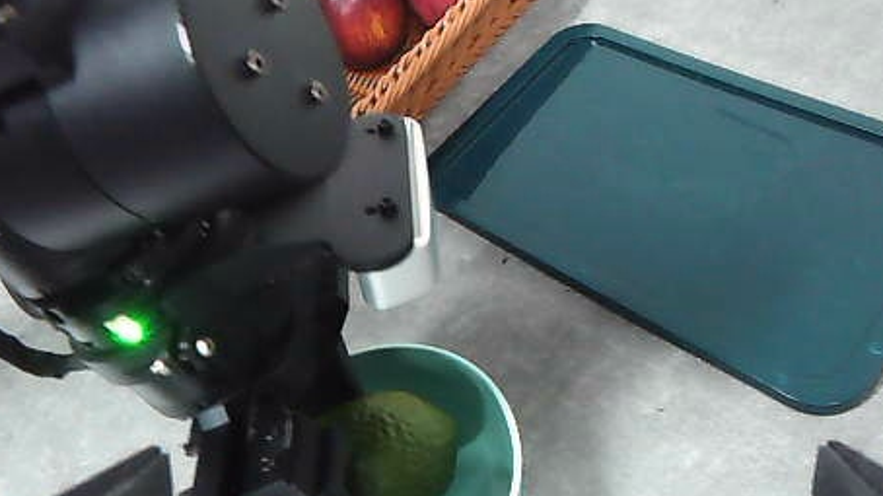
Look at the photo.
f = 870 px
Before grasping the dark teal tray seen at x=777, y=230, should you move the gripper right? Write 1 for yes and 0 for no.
1
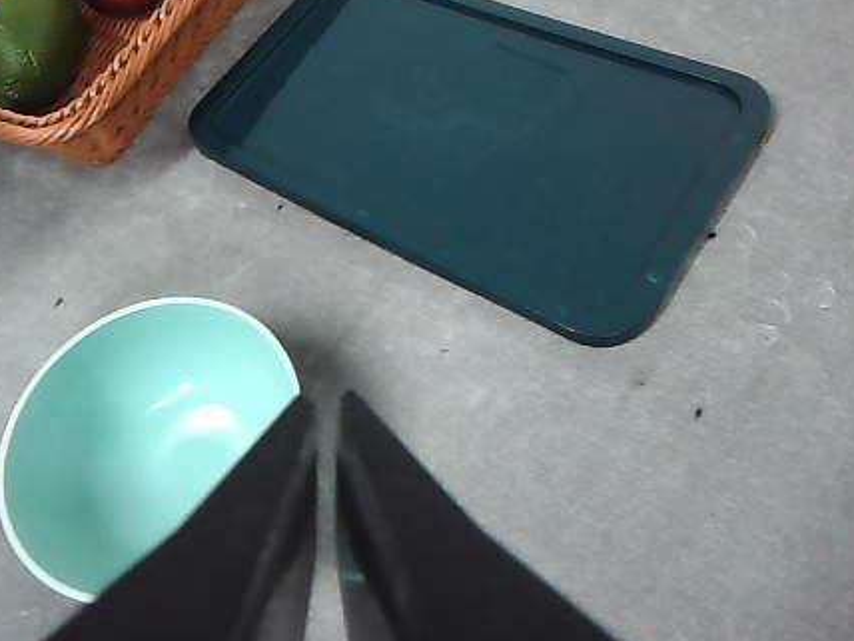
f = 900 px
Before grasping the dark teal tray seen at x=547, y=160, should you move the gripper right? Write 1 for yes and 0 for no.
1
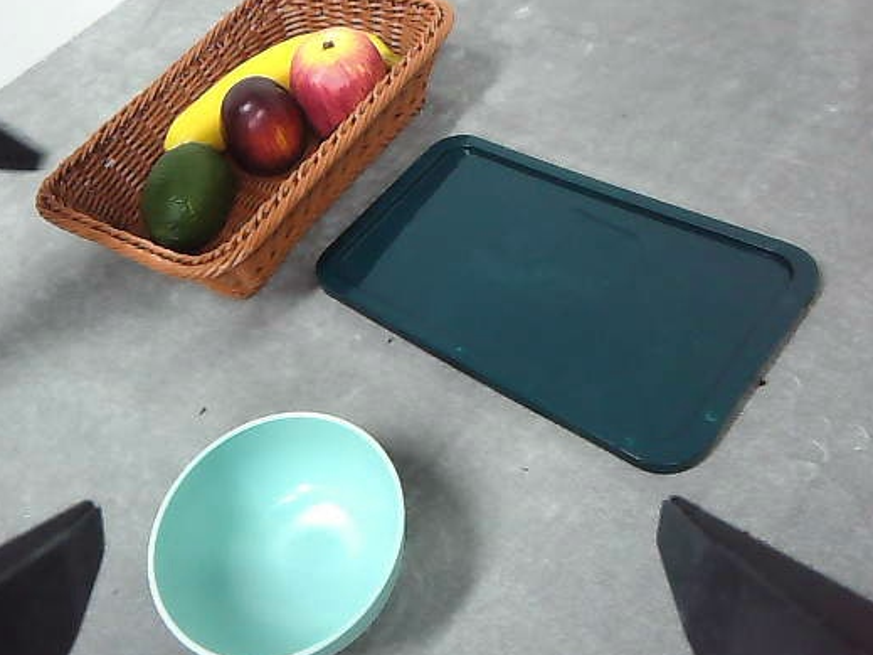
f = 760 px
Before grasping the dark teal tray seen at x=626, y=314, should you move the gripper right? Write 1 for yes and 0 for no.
1
